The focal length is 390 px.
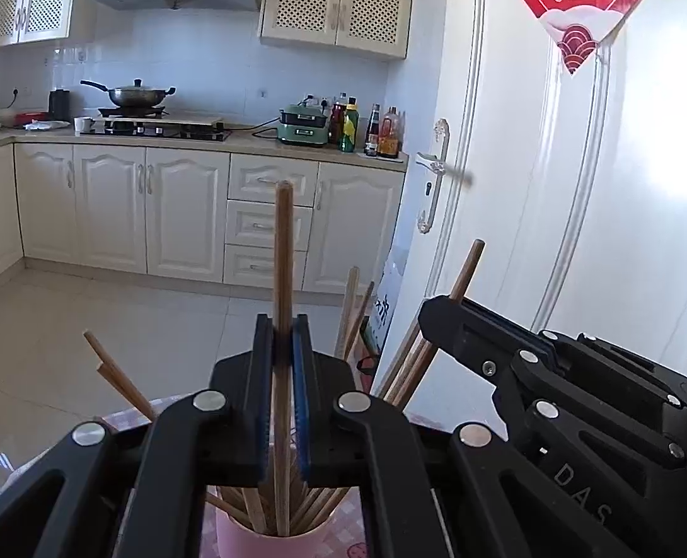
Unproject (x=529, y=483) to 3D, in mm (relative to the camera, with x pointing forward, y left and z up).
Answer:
(61, -37, -40)

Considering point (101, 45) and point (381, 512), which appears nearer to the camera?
point (381, 512)

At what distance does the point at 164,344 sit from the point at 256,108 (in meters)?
1.372

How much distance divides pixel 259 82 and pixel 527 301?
1931 mm

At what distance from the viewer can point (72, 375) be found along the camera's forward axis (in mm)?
1172

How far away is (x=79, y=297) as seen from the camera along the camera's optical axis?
1.591 metres

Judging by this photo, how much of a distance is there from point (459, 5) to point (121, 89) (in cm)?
168.8

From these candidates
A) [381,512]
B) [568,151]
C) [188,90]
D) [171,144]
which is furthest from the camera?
[188,90]

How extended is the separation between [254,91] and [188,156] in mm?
667

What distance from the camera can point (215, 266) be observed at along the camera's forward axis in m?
1.848

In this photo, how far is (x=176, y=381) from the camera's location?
4.341ft

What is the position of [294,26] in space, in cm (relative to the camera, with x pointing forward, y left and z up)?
(159.9, 20.2, 122.2)

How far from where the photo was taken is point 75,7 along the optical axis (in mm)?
1332

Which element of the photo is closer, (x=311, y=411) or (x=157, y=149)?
(x=311, y=411)

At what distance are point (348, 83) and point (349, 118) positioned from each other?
0.413 meters

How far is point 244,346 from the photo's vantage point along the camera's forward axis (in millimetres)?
1601

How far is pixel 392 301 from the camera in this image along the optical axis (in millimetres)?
1325

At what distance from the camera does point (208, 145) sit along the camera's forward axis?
157.1 centimetres

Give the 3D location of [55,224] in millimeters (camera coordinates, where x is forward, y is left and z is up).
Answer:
(1604, 1479, 246)

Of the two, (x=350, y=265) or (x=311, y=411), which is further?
(x=350, y=265)

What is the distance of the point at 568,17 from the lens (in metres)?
0.392

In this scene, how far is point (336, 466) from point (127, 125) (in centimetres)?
202.0

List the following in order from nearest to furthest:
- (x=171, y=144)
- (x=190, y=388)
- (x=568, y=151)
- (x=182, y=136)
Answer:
1. (x=568, y=151)
2. (x=190, y=388)
3. (x=171, y=144)
4. (x=182, y=136)
